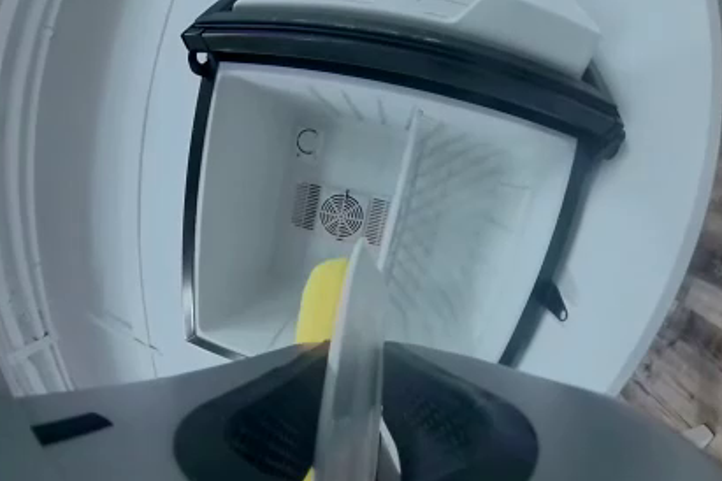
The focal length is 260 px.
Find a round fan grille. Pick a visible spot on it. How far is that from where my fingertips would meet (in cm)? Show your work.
Where the fingertips would meet: pixel (348, 337), depth ≈ 10.7 cm
Round fan grille: pixel (341, 213), depth ≈ 48.9 cm
Forward = object depth - fingertip depth = 48.9 - 10.7 = 38.2 cm
Right of the fingertips ≈ -3.6 cm
Down from the fingertips ≈ -5.3 cm
Straight-line distance = √(forward² + right² + down²) = √(38.2² + (-3.6)² + (-5.3)²) = 38.7 cm
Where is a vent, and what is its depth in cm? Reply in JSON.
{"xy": [306, 197], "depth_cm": 49.8}
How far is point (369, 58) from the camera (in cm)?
22.1
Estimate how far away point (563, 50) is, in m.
0.189
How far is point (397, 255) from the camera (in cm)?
49.8
